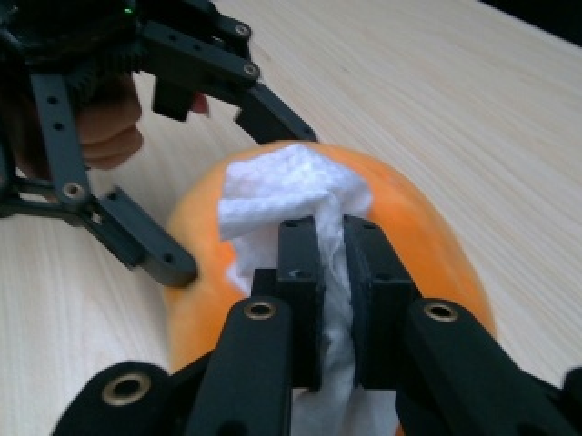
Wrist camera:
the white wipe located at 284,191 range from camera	0.11 meters
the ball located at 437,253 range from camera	0.12 meters
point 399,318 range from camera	0.07 meters
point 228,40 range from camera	0.18 meters
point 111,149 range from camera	0.19 meters
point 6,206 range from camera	0.12 meters
